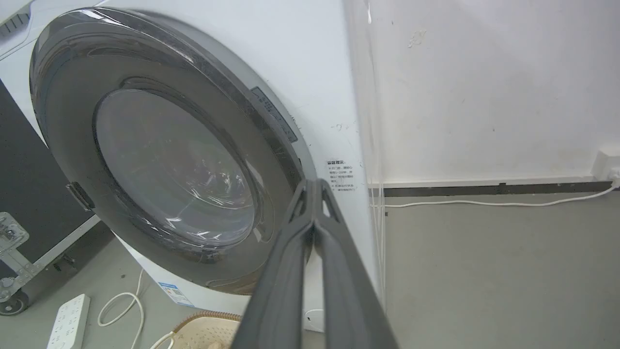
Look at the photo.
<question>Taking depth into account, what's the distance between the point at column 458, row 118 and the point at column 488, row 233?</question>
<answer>Around 14.4 in</answer>
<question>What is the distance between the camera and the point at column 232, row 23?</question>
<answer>Around 9.2 in</answer>
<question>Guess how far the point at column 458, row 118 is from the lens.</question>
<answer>Around 28.6 in</answer>
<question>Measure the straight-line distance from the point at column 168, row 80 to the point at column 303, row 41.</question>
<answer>Around 5.9 in</answer>
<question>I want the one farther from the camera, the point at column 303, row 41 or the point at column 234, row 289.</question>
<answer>The point at column 234, row 289</answer>
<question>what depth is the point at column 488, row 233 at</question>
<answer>Around 28.1 in</answer>
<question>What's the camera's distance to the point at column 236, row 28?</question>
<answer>Around 9.3 in</answer>
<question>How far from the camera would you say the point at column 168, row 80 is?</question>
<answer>Around 9.8 in</answer>
